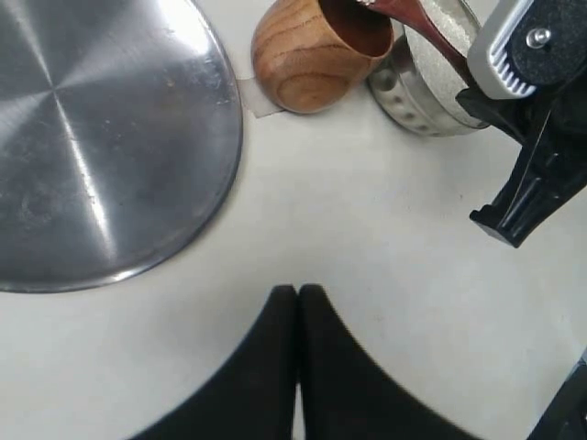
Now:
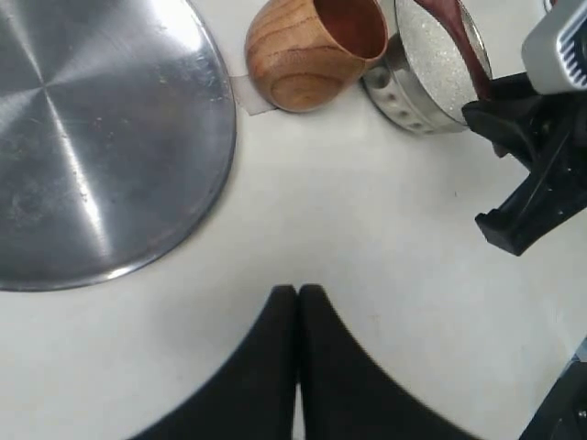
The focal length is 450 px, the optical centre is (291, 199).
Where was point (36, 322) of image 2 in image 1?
[44, 323]
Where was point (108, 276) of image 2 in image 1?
[115, 278]
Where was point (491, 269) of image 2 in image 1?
[496, 271]
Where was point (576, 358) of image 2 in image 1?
[582, 362]
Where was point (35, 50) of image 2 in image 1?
[44, 54]
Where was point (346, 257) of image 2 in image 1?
[351, 259]
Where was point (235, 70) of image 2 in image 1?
[242, 73]
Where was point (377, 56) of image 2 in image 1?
[383, 54]
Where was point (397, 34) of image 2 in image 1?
[403, 36]
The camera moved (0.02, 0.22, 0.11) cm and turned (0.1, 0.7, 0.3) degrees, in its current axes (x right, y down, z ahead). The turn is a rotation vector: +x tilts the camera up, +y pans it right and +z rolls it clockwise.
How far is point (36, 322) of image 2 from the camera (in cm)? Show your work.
Same point in image 1: (44, 323)
Lens distortion: small
Without the rotation = (44, 323) rotated by (-0.1, -0.7, -0.3) degrees = (37, 326)
Parallax in y = 326 - 322 = 4 px, too small to triangulate
Depth by eye ≈ 19.7 cm
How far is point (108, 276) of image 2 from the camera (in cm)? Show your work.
Same point in image 1: (115, 278)
Lens distortion: small
Without the rotation = (115, 278) rotated by (-0.1, -0.7, -0.3) degrees = (109, 280)
Parallax in y = 280 - 276 = 4 px, too small to triangulate
Depth by eye ≈ 21.2 cm
